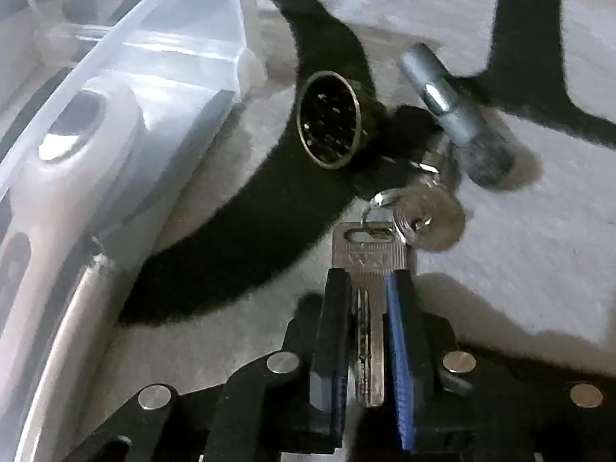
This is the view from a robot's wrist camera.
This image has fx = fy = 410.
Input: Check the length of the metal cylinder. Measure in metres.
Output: 0.063 m
